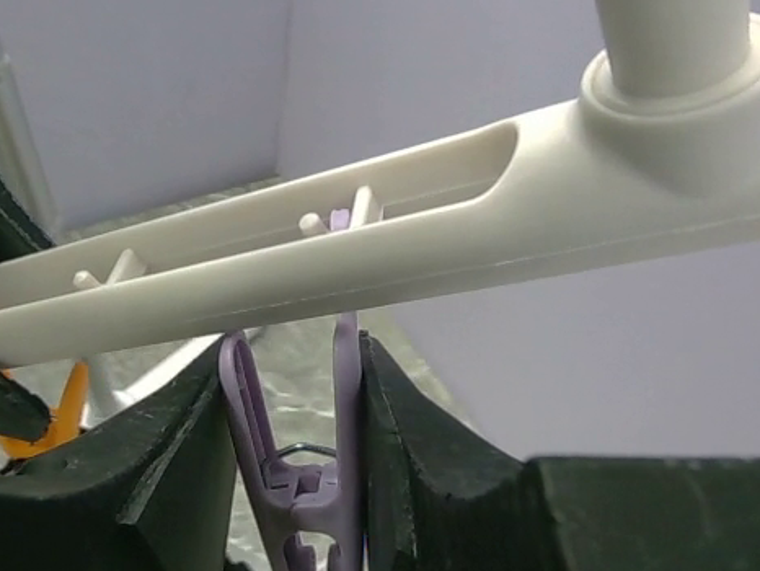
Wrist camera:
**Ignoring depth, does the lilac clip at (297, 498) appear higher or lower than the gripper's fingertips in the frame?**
lower

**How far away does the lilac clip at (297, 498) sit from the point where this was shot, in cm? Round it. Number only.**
13

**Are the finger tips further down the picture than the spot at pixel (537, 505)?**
no

